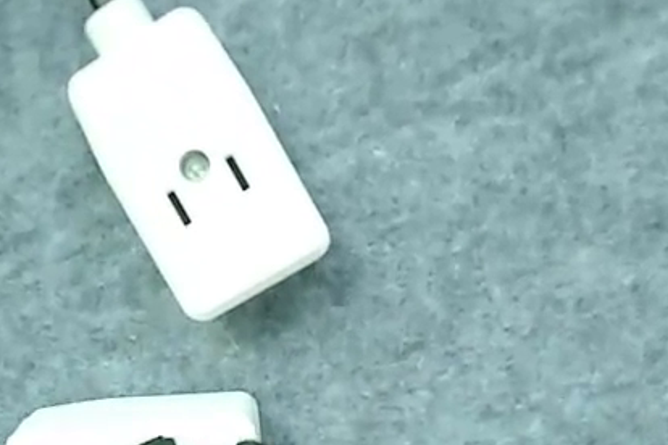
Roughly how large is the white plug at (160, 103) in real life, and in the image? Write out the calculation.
True span: about 3.6 cm
Edges: (103, 5), (267, 287)
Apparent span = sqrt((267 - 103)^2 + (287 - 5)^2) = 326 px
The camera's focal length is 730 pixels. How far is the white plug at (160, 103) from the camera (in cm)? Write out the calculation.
Distance from the camera = focal length * true span / apparent span = 730 * 3.6 / 326 = 8.1 cm
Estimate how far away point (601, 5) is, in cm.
9.5
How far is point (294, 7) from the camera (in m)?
0.096
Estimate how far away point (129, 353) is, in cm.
11.3
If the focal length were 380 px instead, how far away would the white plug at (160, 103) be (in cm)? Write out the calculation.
Distance from the camera = focal length * true span / apparent span = 380 * 3.6 / 326 = 4.2 cm
